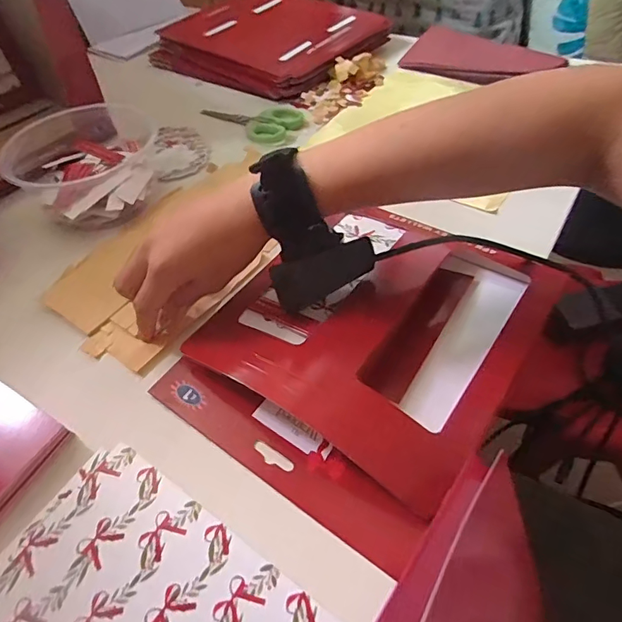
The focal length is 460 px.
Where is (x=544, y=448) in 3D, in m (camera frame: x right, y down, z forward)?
(0.285, 0.168, 0.556)

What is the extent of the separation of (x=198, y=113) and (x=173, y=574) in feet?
1.669

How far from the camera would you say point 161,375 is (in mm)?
315

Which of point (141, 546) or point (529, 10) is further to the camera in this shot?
point (529, 10)

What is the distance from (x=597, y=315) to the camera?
23.51 inches

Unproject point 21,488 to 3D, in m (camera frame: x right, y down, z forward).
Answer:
(-0.174, 0.107, 0.275)

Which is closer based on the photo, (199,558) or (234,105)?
(199,558)

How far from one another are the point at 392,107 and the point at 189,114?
249mm

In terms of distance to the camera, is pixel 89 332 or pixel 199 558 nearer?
pixel 199 558

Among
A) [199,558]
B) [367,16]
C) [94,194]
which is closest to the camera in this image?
[199,558]

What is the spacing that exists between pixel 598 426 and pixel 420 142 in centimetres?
46.9

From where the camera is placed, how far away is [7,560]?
230 mm

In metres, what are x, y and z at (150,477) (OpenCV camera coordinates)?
(-0.089, 0.092, 0.251)

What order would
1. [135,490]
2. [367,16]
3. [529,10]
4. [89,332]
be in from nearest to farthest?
[135,490]
[89,332]
[367,16]
[529,10]

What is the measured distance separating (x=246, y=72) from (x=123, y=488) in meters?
0.513

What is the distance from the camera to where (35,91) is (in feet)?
2.003

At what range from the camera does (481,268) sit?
355mm

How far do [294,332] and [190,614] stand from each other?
16.4 centimetres

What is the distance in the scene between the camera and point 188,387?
12.05 inches

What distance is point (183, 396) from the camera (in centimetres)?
30.3

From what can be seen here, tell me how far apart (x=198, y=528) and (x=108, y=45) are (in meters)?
0.745

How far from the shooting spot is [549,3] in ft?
3.770

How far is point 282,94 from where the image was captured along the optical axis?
551 mm
